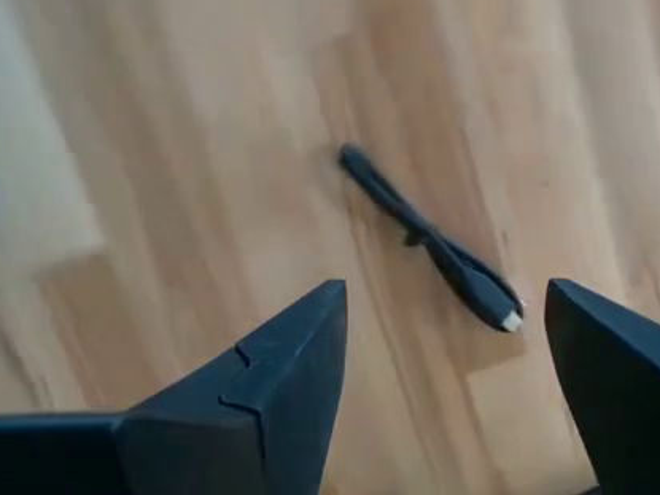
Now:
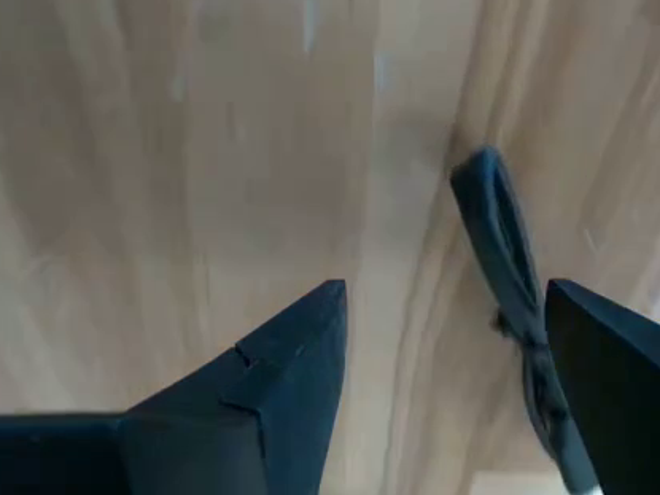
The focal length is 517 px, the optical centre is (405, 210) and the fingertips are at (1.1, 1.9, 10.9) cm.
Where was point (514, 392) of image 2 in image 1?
[444, 285]
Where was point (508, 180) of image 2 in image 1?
[370, 160]
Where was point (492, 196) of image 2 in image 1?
[369, 174]
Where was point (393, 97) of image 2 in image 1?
[307, 142]
